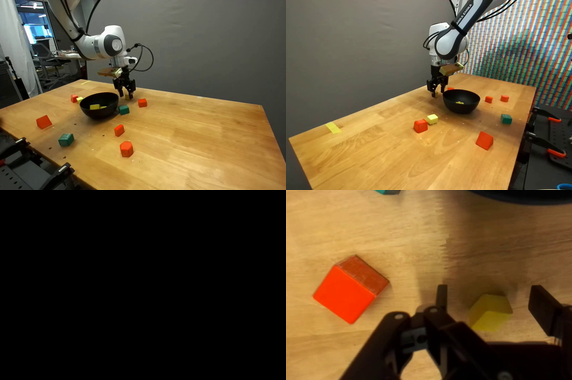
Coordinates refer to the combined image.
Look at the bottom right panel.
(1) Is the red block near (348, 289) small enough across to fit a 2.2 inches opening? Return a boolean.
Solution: True
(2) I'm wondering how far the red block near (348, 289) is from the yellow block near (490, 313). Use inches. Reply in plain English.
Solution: The distance of the yellow block near (490, 313) from the red block near (348, 289) is about 4.2 inches.
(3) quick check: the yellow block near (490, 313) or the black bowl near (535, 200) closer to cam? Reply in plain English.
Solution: Comparing the yellow block near (490, 313) and the black bowl near (535, 200), the smaller distance from the camera belongs to the black bowl.
